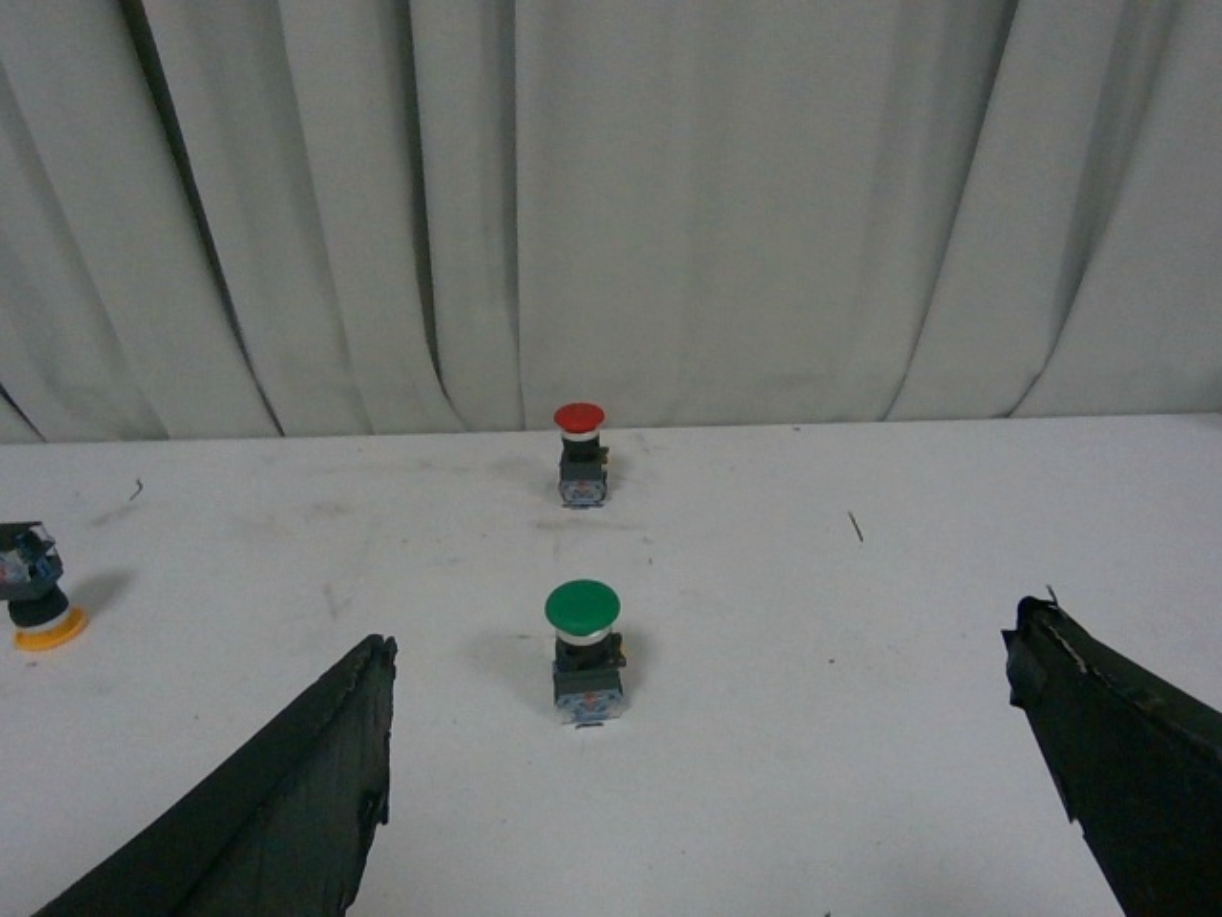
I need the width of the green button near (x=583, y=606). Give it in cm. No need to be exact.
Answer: 4 cm
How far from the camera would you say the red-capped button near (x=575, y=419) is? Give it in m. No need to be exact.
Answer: 0.57 m
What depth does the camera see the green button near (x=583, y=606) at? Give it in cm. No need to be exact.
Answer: 38 cm
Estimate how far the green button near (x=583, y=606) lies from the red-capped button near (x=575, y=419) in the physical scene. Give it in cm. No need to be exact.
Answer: 22 cm
